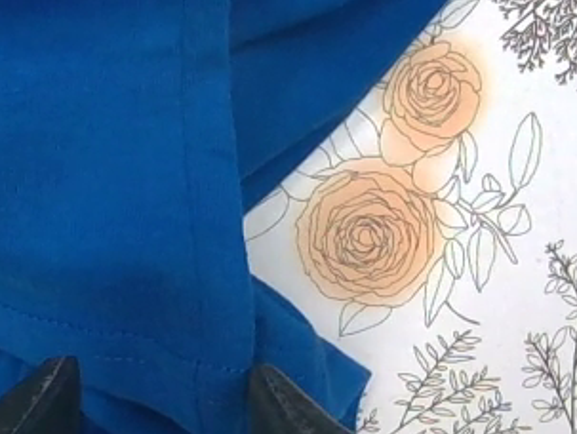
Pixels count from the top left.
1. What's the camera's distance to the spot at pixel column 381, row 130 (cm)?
Estimated at 21.1 centimeters.
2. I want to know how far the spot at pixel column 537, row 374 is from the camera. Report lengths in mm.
Looks like 224 millimeters.
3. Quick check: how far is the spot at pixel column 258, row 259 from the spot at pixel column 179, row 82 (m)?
0.080 meters or so.
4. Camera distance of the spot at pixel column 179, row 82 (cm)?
13.6 centimeters from the camera.
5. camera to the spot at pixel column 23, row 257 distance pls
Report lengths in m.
Around 0.135 meters.
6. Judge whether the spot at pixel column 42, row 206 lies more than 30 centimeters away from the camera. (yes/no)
No
